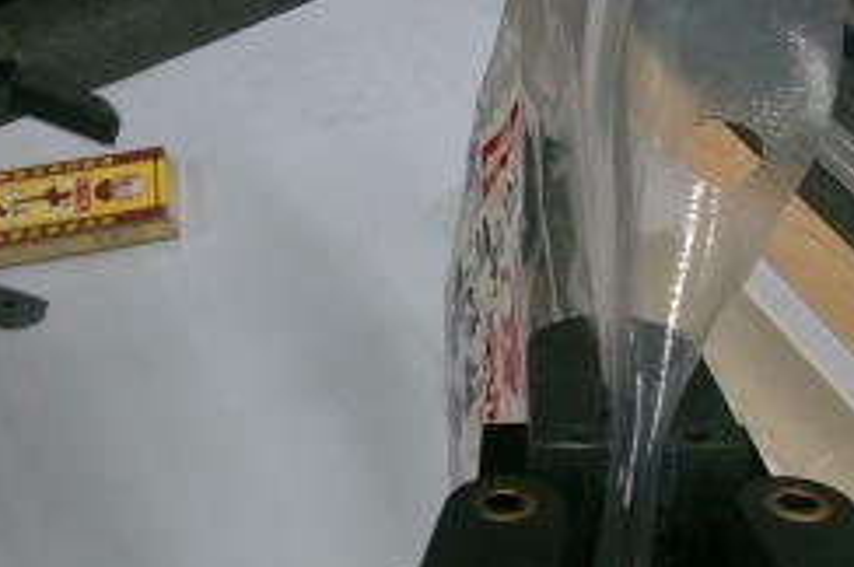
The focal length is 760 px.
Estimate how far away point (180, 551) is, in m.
0.405
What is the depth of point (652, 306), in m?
0.089
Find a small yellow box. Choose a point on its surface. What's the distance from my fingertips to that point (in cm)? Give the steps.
Where the fingertips would meet: pixel (597, 376), depth ~ 11.2 cm
Small yellow box: pixel (82, 204), depth ~ 47.5 cm
Forward = object depth - fingertip depth = 47.5 - 11.2 = 36.3 cm
Right of the fingertips ~ -29.5 cm
Down from the fingertips ~ -8.6 cm
Distance = sqrt(forward**2 + right**2 + down**2) = sqrt(36.3**2 + (-29.5)**2 + (-8.6)**2) = 47.6 cm
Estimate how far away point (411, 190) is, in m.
0.515
